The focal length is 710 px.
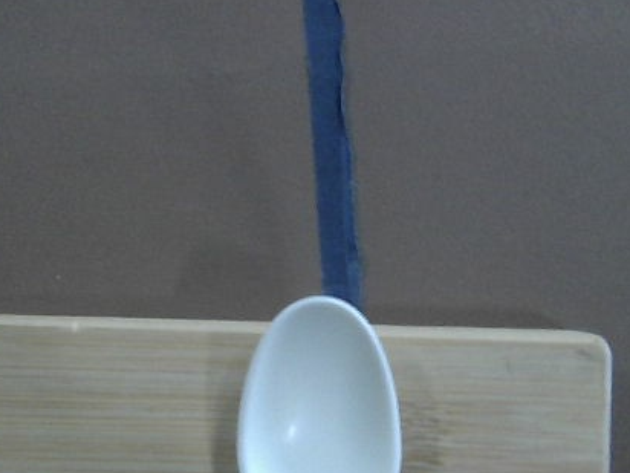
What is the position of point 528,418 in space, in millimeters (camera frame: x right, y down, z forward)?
(47, 41, 159)

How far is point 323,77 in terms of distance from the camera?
17.9 centimetres

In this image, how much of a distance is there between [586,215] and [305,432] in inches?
3.47

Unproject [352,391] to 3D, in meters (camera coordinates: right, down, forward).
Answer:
(0.008, 0.033, 0.149)

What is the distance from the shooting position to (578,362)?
16.0 centimetres

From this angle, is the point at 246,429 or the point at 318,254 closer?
the point at 246,429

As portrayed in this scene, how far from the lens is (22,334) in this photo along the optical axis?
0.504ft

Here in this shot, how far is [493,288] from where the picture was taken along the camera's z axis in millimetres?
175

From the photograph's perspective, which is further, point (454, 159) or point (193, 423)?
point (454, 159)

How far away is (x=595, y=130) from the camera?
181mm

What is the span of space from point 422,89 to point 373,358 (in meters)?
0.070

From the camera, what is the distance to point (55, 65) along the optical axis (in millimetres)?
175

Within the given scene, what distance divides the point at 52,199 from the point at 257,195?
0.050 meters

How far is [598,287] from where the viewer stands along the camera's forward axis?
17.7 centimetres

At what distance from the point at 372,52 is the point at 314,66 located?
0.015 m

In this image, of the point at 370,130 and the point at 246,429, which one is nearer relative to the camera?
the point at 246,429

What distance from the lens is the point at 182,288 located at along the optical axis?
0.171m

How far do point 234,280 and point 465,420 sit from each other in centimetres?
6.3

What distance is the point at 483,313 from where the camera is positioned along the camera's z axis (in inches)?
6.87

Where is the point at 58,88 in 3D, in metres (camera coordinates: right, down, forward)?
(-0.063, -0.036, 0.175)

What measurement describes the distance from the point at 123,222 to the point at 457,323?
0.085 m
